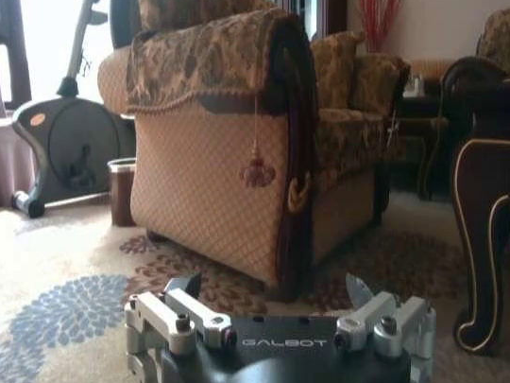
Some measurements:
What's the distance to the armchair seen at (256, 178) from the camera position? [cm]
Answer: 78 centimeters
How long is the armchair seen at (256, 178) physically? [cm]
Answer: 141 centimeters
